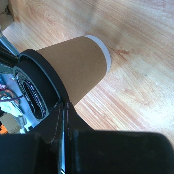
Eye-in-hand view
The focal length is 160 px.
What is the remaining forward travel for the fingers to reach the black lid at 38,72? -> The black lid at 38,72: 0.018 meters.
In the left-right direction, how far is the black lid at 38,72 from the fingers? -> 0.022 meters left, approximately.
